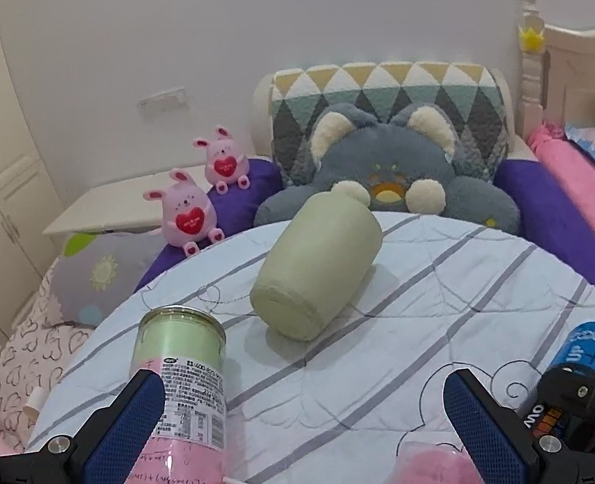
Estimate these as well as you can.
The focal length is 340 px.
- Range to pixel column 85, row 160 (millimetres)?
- 1399mm
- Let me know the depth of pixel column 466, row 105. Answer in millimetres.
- 768mm
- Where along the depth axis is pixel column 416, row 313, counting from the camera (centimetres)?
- 25.0cm
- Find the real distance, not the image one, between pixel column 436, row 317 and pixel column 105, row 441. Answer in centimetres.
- 23.7cm
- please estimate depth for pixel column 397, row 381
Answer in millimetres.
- 206mm
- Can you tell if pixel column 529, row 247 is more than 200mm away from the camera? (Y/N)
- Y
